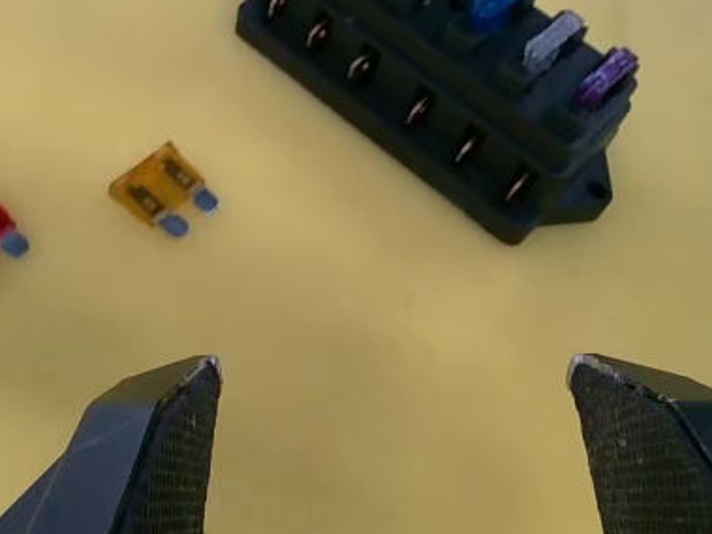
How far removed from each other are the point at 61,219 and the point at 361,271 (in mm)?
71

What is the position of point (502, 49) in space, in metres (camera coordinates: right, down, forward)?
(0.035, -0.052, 0.183)

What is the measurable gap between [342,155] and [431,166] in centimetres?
2.4

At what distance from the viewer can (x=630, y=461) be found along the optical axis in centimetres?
8.2

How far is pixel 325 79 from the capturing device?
19.5 cm

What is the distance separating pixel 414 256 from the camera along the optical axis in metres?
0.18

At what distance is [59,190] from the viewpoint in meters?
0.17

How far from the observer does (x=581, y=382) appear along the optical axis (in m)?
0.10

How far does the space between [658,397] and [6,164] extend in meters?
0.15

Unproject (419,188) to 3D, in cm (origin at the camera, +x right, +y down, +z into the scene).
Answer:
(1.6, -2.0, 19.6)

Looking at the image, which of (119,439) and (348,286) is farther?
(348,286)

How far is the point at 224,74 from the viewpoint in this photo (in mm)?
203

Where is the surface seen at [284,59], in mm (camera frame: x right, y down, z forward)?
(-19, -55, 200)

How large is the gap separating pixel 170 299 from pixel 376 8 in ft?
0.28

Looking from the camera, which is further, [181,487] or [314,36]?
[314,36]

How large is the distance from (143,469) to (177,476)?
1.0 centimetres

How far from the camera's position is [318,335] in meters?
0.17

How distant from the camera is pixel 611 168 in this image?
215 mm

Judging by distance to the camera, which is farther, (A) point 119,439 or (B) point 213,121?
(B) point 213,121

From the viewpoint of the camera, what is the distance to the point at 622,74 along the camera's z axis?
0.18 meters

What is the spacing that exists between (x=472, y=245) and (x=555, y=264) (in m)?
0.02
